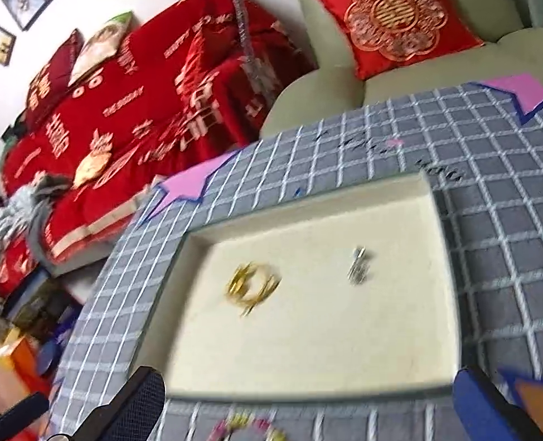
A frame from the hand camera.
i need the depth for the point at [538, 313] 18.6 centimeters.
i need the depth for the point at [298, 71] 147.8 centimeters.
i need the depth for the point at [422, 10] 83.8 centimeters.
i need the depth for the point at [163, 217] 58.8 centimeters.
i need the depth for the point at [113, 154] 181.4 centimeters.
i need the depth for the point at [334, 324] 26.6 centimeters.
